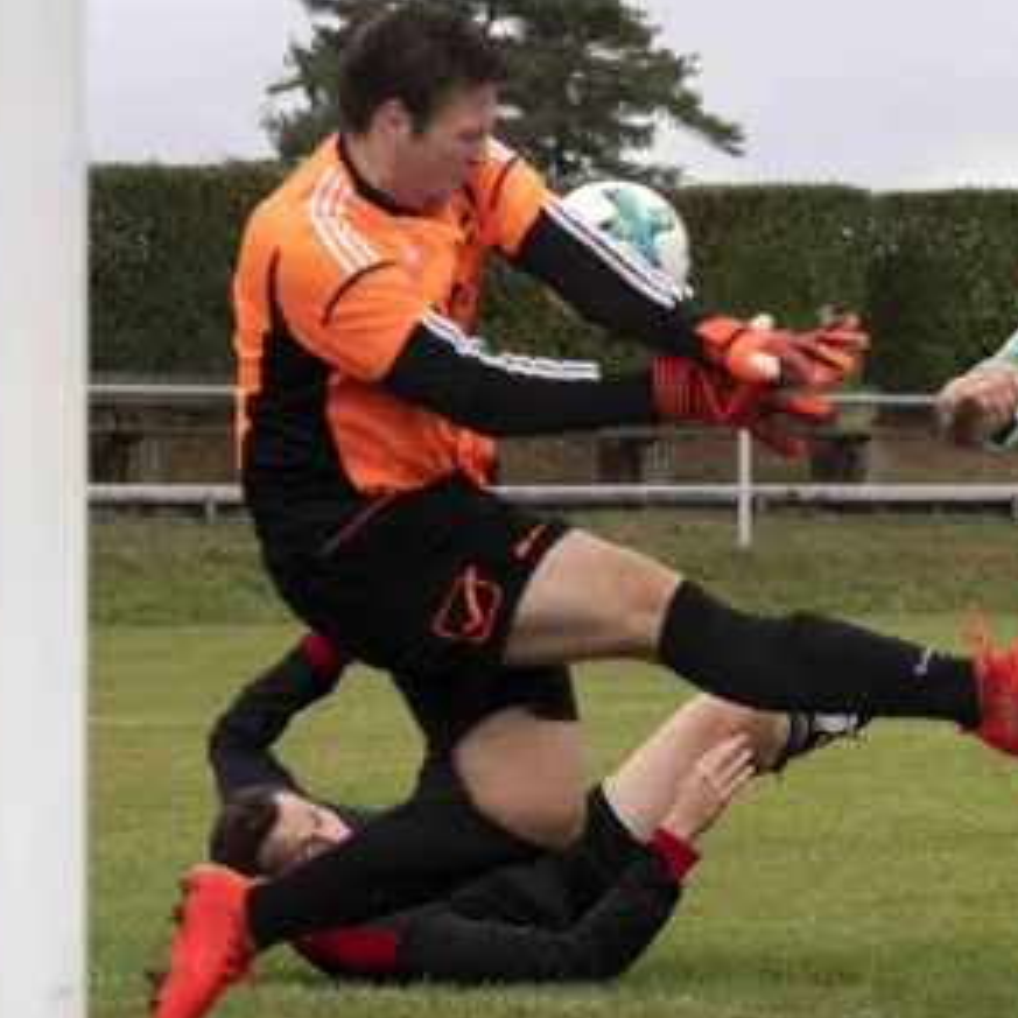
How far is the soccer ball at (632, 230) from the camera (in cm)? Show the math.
Opposite edges: (565, 193), (688, 274)
True span ~ 34.1 cm
Apparent span = sqrt((688 - 565)**2 + (274 - 193)**2) = 147 px
Focal length ~ 3510 px
Distance from the camera = focal length * true span / apparent span = 3510 * 34.1 / 147 = 814.2 cm
